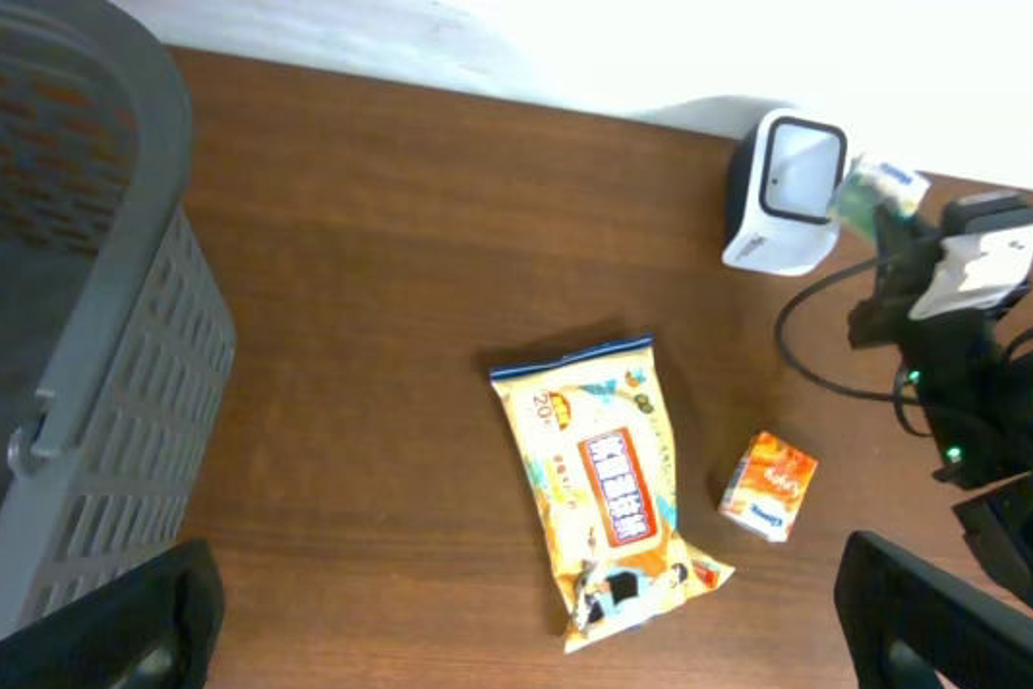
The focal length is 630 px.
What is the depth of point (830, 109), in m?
0.59
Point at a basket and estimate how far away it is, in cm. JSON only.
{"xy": [31, 146], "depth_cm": 33.9}
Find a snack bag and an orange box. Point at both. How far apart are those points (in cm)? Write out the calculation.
Snack bag: pixel (581, 403), depth ~ 49.8 cm
Orange box: pixel (761, 502), depth ~ 51.3 cm
Difference in the image plane ~ 17.0 cm
Depth difference = 51.3 - 49.8 = 1.5 cm
Distance = sqrt(difference in the image plane**2 + depth difference**2) = sqrt(17.0**2 + 1.5**2) = 17.1 cm
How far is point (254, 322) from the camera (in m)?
0.50
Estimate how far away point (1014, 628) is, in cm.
6.8
